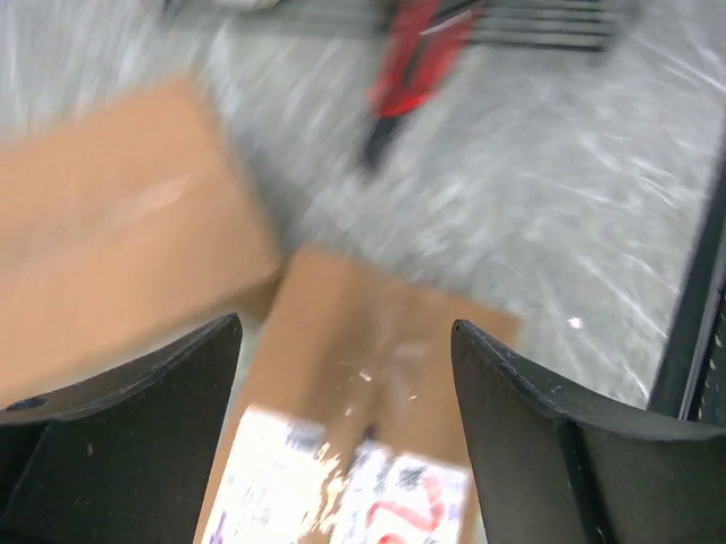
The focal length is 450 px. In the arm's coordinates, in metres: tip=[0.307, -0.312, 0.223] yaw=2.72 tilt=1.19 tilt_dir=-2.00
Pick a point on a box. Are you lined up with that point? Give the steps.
Box: at (346, 408)
Going straight down, the gripper lands at: (351, 365)
Offset right in the picture ≈ -0.002 m
Offset up in the picture ≈ -0.024 m
Picture right, in the arm's axes = (cos(yaw), sin(yaw)) = (cos(2.72), sin(2.72)) = (-0.912, 0.409)
Picture up, in the arm's axes = (-sin(yaw), cos(yaw)) = (-0.409, -0.912)
Move = offset right * picture right + offset up * picture up = -0.002 * (-0.912, 0.409) + (-0.024) * (-0.409, -0.912) = (0.012, 0.021) m
New position = tip + move = (0.307, -0.312) + (0.012, 0.021) = (0.319, -0.291) m
Length of the move = sqrt(0.012^2 + 0.021^2) = 0.024 m
Lined up (within 0.02 m)? 0.024 >= 0.02, so no
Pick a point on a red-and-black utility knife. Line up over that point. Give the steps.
Red-and-black utility knife: at (429, 28)
Going straight down, the gripper lands at: (351, 365)
Offset right in the picture ≈ 0.035 m
Offset up in the picture ≈ 0.137 m
Picture right, in the arm's axes = (cos(yaw), sin(yaw)) = (cos(2.72), sin(2.72)) = (-0.912, 0.409)
Picture up, in the arm's axes = (-sin(yaw), cos(yaw)) = (-0.409, -0.912)
Move = offset right * picture right + offset up * picture up = 0.035 * (-0.912, 0.409) + 0.137 * (-0.409, -0.912) = (-0.088, -0.111) m
New position = tip + move = (0.307, -0.312) + (-0.088, -0.111) = (0.219, -0.423) m
Length of the move = sqrt((-0.088)^2 + (-0.111)^2) = 0.142 m
Lined up to begin with (within 0.02 m)? 0.142 >= 0.02, so no
